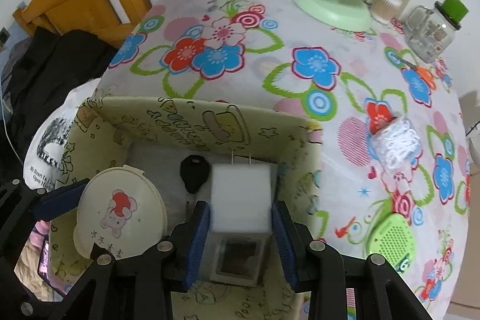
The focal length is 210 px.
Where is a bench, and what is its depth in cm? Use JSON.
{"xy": [275, 37], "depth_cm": 27.3}
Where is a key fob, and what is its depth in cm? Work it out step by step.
Pixel: (194, 172)
Opposite edges: (182, 160), (204, 183)
Span in pixels = sqrt((204 - 182)^2 + (183 - 160)^2) = 32 px
True span ≈ 3.3 cm
Distance = focal length * true span / span in pixels = 210 * 3.3 / 32 = 21.7 cm
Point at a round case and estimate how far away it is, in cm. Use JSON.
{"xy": [121, 211], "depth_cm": 11.8}
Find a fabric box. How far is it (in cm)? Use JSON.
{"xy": [182, 127], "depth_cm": 15.9}
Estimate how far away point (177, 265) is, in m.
0.070
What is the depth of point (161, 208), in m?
0.121
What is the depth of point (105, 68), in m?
0.596
